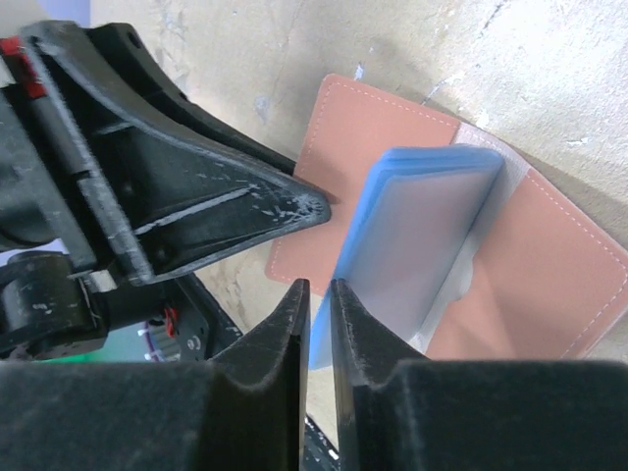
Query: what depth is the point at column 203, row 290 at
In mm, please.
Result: 387 millimetres.
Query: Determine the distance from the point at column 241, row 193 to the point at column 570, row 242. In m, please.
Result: 0.126 metres.
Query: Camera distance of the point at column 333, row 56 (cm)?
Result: 22.3 centimetres.
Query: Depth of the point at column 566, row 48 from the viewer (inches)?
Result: 5.6 inches.
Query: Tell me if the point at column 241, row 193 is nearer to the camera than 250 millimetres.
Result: Yep.
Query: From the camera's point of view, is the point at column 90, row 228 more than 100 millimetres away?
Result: Yep.
